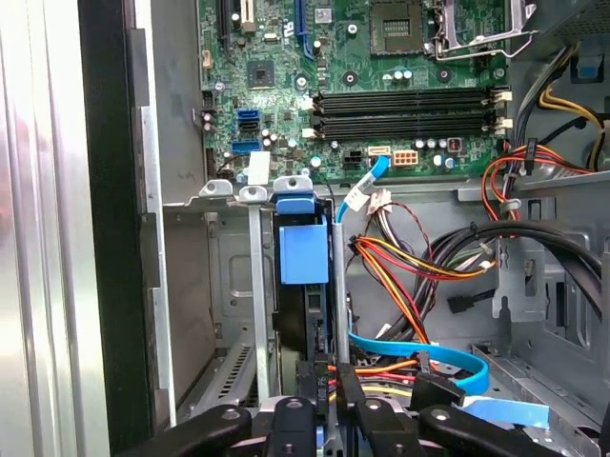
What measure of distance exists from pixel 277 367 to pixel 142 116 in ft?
0.413

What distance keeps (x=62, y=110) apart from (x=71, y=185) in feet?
0.213

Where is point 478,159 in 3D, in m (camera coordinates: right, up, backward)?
(0.140, 0.060, -0.303)

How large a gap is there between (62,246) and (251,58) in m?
0.232

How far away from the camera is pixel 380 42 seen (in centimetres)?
29.9

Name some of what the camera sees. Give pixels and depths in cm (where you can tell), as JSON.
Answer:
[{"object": "cables", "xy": [419, 271]}, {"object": "disk", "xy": [307, 287], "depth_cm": 17.2}]

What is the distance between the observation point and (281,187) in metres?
0.165

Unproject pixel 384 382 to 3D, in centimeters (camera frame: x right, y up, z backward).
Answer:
(3.6, -6.8, -17.0)

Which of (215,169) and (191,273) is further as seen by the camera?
(215,169)

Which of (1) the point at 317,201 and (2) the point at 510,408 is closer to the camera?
(2) the point at 510,408

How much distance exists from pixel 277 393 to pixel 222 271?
0.546 ft

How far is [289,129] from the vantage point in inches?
11.93

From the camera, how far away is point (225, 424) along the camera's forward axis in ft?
0.312

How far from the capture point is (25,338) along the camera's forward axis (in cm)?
33.5

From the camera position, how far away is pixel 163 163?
0.232 meters

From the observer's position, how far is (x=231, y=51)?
0.988 ft

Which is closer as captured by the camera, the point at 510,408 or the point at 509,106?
the point at 510,408

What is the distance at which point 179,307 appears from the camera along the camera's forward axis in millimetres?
239
